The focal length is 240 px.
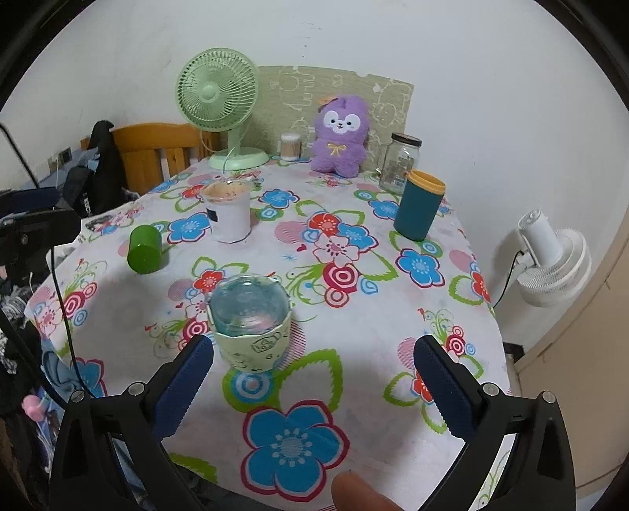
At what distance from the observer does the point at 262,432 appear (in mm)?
160

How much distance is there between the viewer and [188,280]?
27.5 centimetres

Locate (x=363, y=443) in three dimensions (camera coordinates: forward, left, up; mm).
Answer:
(158, -41, -145)

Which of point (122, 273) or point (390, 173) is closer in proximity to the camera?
point (122, 273)

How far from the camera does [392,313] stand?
0.878ft

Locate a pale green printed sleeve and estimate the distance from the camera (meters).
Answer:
(254, 351), 0.171 meters

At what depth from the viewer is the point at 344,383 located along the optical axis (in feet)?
0.659

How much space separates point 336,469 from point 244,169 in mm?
626

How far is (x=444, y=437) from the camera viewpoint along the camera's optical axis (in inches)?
6.21

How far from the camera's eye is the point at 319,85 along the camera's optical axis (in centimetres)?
52.2

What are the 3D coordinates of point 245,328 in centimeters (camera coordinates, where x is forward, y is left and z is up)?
(16.4, 4.8, -4.3)

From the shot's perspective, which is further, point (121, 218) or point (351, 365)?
point (121, 218)

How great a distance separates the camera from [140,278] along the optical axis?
0.265m

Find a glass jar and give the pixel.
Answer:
(399, 163)

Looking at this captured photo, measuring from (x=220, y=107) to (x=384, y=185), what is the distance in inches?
16.72

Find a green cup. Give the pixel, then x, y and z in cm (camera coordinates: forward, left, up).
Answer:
(144, 248), at (25.0, 21.1, 2.5)

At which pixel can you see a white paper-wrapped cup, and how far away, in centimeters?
(229,214), 30.5 centimeters

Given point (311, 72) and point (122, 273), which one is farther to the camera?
point (311, 72)

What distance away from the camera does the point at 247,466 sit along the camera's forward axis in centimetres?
13.5

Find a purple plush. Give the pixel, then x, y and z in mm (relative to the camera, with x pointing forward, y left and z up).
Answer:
(340, 136), at (519, -66, 317)

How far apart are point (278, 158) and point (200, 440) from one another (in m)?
0.690

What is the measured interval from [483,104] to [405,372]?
2.302 feet

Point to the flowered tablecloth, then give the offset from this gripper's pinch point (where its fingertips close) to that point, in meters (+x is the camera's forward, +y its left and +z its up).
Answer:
[354,326], offset (0.121, -0.043, -0.026)
